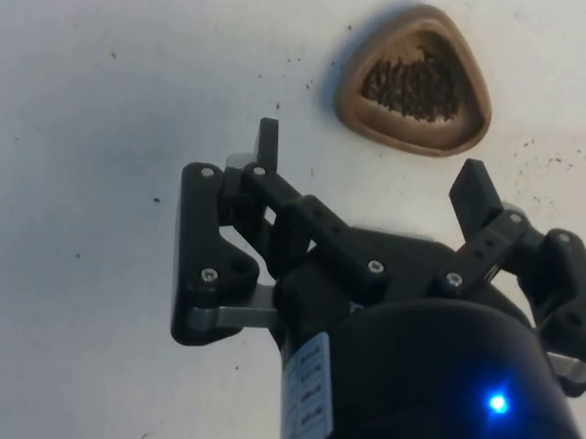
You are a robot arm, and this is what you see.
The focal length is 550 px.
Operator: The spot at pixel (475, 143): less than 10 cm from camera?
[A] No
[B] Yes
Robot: A
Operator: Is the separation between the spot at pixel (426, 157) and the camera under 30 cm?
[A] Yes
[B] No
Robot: B
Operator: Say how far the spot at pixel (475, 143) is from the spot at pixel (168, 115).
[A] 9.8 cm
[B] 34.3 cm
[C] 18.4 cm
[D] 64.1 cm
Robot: C
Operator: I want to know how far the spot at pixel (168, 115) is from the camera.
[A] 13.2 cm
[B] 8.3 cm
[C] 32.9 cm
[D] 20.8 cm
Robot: C
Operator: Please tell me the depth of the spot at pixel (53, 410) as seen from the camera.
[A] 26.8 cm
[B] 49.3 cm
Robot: B
